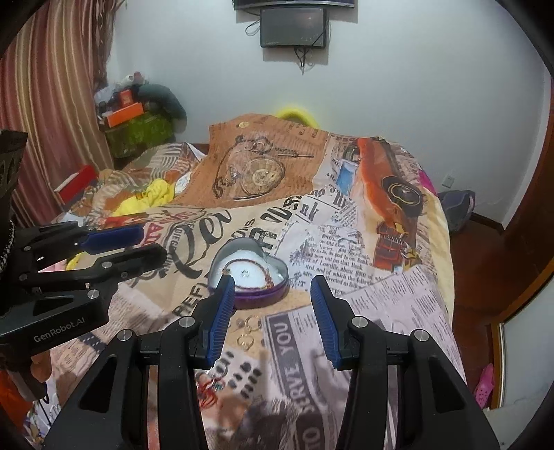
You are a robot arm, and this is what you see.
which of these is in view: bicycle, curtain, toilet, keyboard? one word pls Curtain
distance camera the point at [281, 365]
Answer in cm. I'd estimate 19.2 centimeters.
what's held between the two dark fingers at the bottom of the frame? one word Nothing
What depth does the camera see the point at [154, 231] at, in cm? The depth is 35.5 centimeters.
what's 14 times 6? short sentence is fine 14 times 6 is 84.
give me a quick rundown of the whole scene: A table with a patterned cloth stands in a room with pale walls, and a metallic container with a purple base sits on it among some small scattered items. Two dark gripper fingers reach in from the bottom, and a black mechanical arm or gripper comes in from the left. There are curtains on the left, and more items are piled near the back of the table.
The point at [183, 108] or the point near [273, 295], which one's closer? The point near [273, 295] is closer.
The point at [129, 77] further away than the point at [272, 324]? yes
